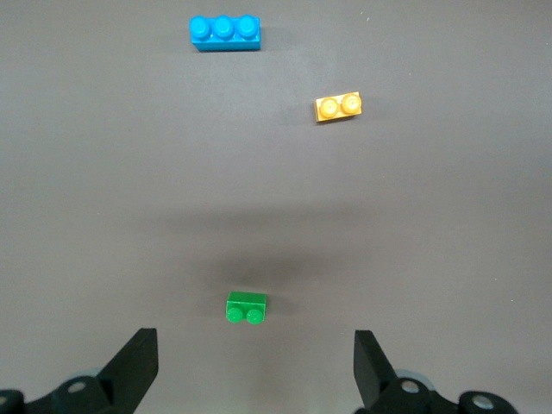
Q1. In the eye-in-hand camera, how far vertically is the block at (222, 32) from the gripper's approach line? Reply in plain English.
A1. Just 0.276 meters up.

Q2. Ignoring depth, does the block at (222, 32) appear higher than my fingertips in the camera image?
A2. Yes.

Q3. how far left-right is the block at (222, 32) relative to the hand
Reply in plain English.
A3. It's 0.065 meters left.

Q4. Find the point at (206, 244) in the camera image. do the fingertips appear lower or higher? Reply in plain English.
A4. The fingertips are lower in the camera image.

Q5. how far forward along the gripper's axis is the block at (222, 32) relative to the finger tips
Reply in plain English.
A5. Something like 0.307 meters.

